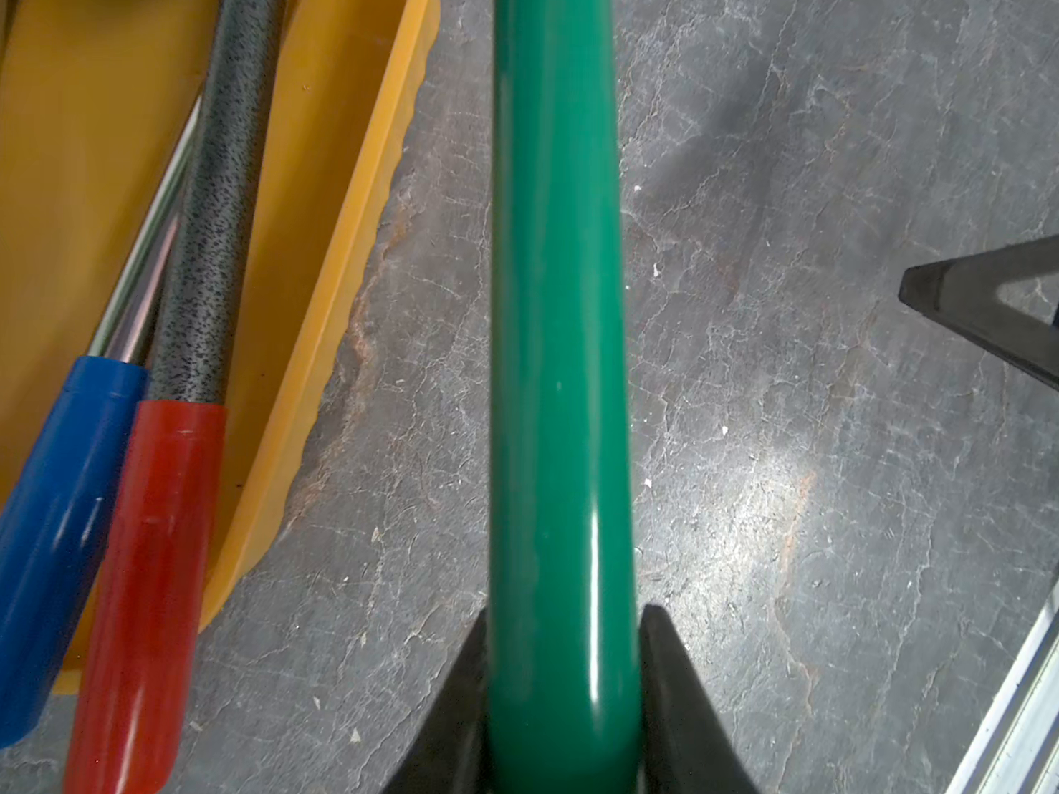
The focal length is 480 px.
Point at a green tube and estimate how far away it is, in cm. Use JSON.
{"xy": [564, 649], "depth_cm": 5.7}
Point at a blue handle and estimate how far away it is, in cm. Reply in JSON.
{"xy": [34, 575], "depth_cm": 14.4}
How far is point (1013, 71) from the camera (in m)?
0.333
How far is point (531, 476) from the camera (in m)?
0.061
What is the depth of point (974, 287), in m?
0.146
